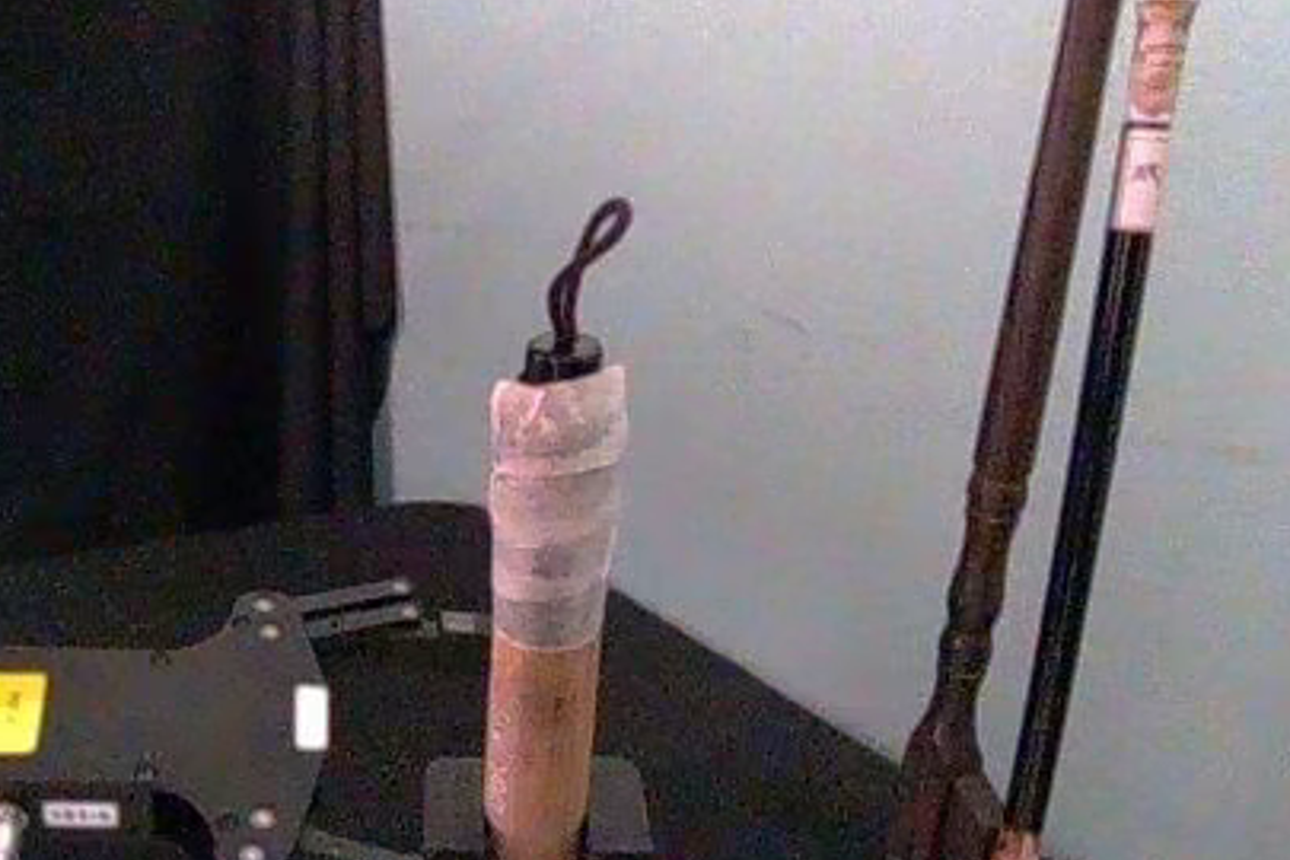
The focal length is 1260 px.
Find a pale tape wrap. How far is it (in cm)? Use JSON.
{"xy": [555, 434], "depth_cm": 11.7}
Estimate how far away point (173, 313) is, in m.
0.92
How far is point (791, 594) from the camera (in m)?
0.61
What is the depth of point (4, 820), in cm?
29.5
